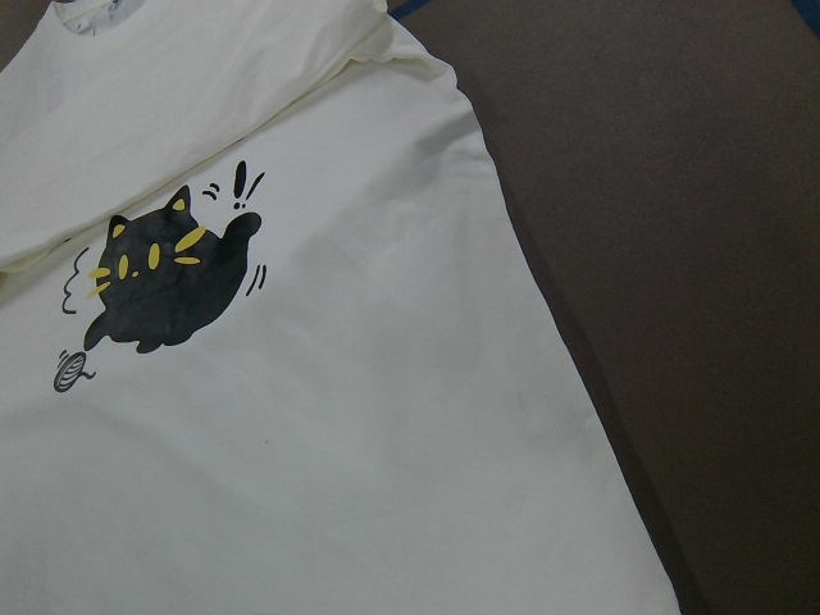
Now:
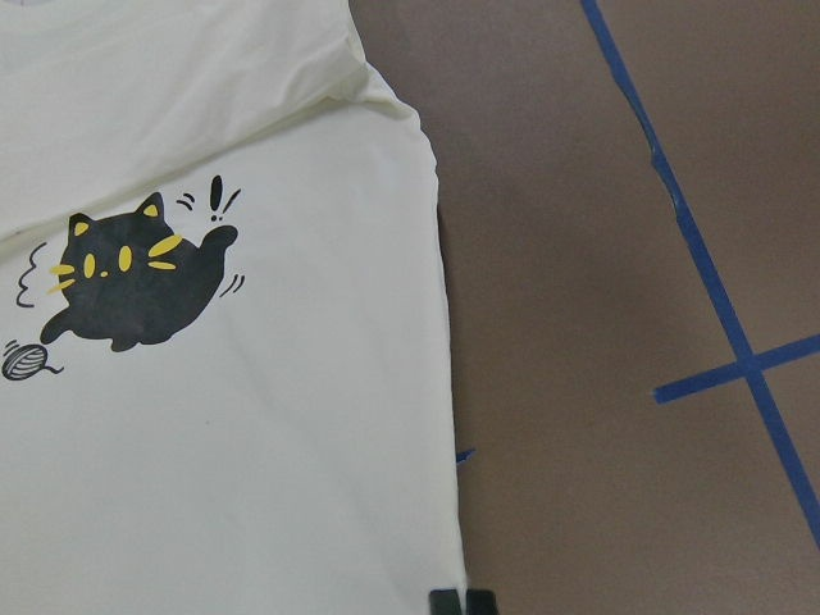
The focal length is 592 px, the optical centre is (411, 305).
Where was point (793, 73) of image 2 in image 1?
out of view
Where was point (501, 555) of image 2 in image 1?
out of view
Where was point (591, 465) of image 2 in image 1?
out of view
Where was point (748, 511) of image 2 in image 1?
out of view
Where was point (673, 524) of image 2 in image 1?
out of view
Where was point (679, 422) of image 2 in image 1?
out of view
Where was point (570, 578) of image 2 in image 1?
out of view
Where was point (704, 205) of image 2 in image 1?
out of view
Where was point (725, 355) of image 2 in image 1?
out of view
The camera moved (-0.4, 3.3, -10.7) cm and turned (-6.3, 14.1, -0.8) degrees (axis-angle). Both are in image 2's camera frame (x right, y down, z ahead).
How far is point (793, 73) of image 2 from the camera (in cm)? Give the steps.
Match in image 1: out of view, so can't triangulate
Depth by eye: about 37.7 cm
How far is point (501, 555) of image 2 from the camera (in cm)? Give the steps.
Match in image 1: out of view, so can't triangulate
Depth by eye: about 36.2 cm
